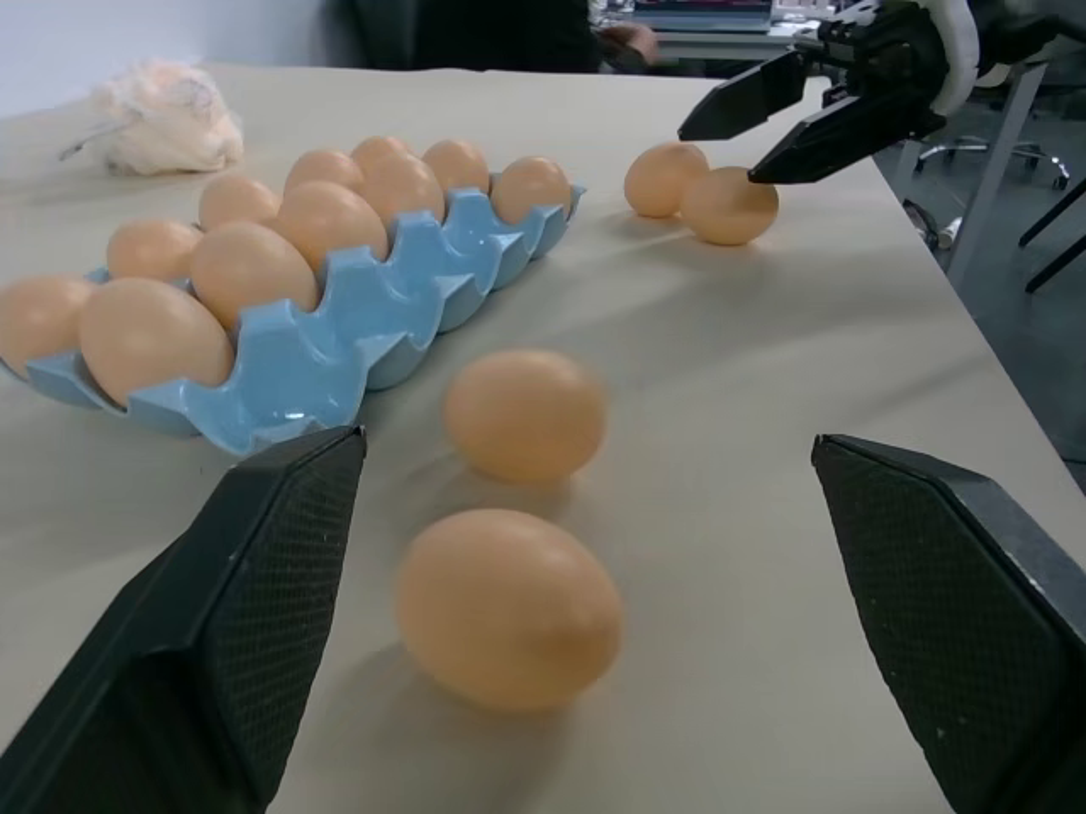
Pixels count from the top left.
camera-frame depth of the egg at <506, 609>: 13 centimeters
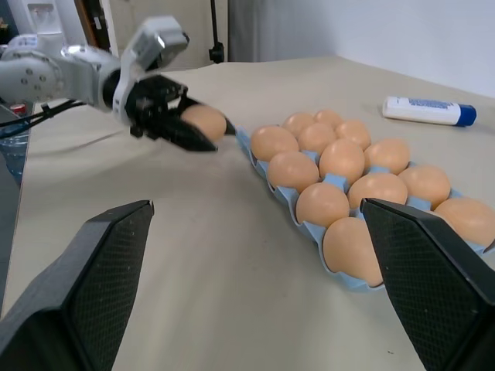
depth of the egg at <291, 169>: 27 centimeters
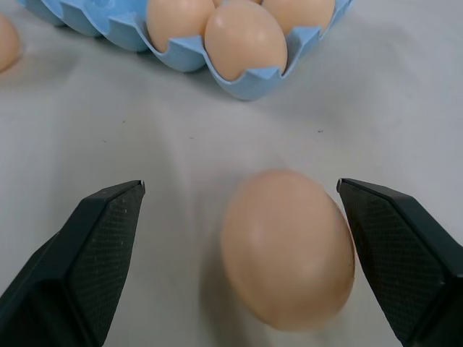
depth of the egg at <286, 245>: 8 centimeters
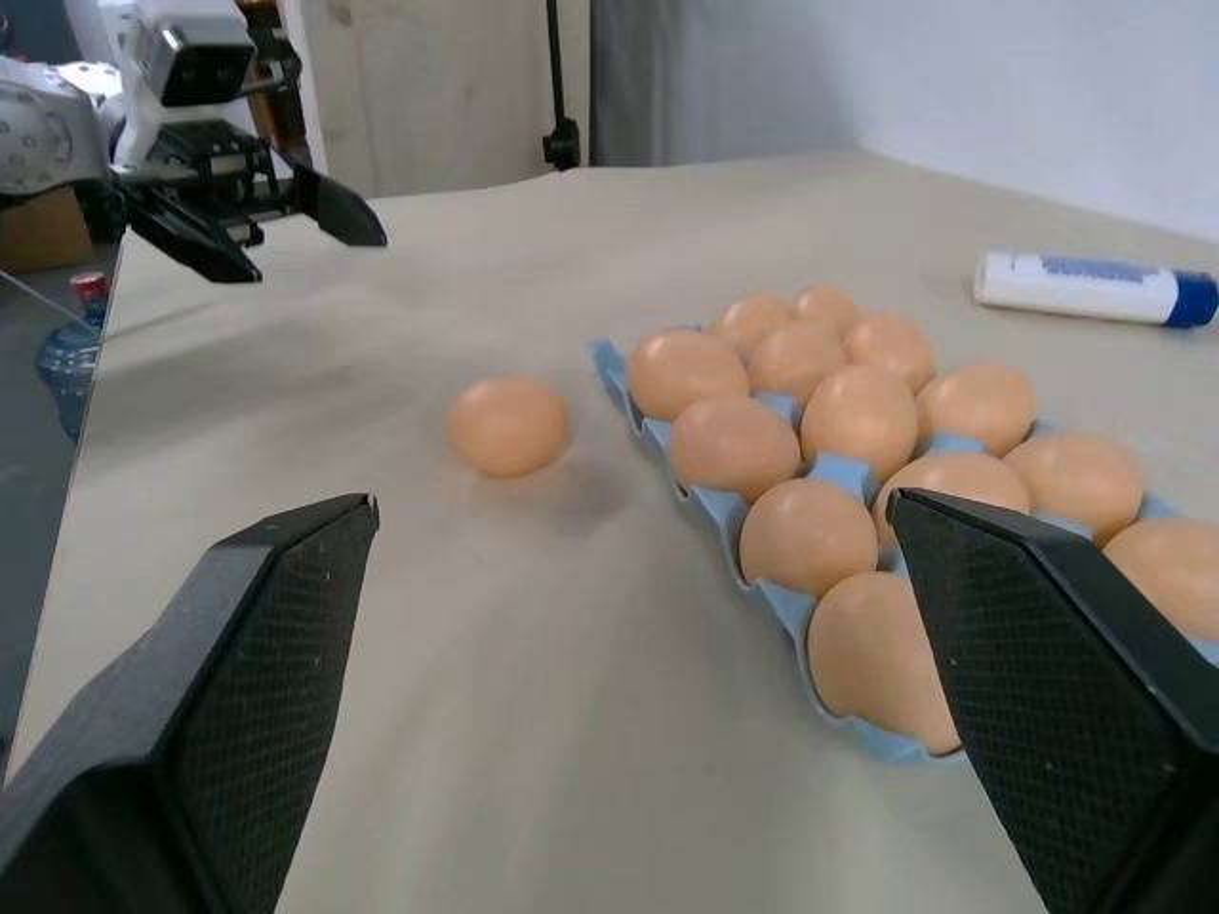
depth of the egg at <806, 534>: 23 centimeters
